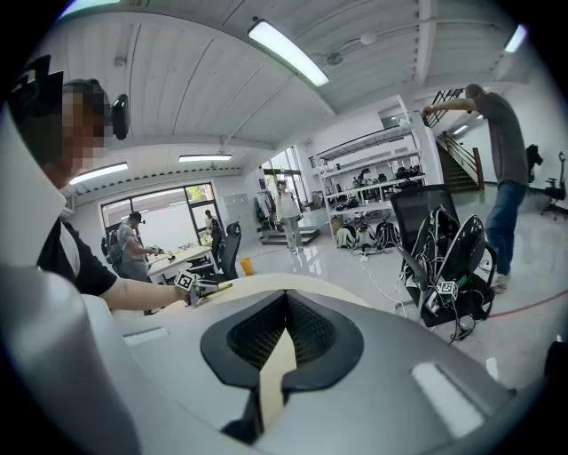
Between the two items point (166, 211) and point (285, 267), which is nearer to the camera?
point (285, 267)

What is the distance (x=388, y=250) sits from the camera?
5.881 feet

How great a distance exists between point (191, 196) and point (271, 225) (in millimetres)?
2979

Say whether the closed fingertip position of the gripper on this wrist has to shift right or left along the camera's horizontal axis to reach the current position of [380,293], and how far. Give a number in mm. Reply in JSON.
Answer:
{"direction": "right", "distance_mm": 970}

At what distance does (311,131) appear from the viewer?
2.839 m

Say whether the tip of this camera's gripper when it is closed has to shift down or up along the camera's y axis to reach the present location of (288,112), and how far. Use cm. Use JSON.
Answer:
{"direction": "up", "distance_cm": 233.2}

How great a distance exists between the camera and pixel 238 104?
1.674 meters

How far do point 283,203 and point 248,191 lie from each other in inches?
113.66

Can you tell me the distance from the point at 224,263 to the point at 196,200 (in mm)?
3448

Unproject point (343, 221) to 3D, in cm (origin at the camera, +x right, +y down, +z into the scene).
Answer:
(126.9, -6.4, 282.3)

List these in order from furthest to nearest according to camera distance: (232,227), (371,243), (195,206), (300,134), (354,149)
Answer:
(195,206) > (300,134) > (354,149) > (371,243) > (232,227)

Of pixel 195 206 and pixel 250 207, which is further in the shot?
pixel 250 207

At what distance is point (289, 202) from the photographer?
2.706 meters

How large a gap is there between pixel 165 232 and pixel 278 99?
14.847 ft

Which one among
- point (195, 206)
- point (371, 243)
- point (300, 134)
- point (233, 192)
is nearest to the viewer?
point (371, 243)

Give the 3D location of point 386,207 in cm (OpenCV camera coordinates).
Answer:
(168.1, -28.8, 193.8)

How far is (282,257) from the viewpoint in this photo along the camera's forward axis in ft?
9.358

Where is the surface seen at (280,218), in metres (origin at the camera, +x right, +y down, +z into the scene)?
(-0.112, -0.133, 2.732)

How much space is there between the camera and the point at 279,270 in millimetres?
2305

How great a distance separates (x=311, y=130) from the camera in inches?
110.96

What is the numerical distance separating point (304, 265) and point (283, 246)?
1.369m

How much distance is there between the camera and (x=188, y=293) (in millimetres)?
468

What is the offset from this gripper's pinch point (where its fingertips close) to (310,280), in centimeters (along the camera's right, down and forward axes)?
(11.1, 19.0, 44.9)

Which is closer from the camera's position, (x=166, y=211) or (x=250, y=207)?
(x=166, y=211)

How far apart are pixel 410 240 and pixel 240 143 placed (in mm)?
3458

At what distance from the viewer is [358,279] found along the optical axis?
1452mm

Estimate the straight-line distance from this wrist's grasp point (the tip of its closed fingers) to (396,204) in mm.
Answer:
981
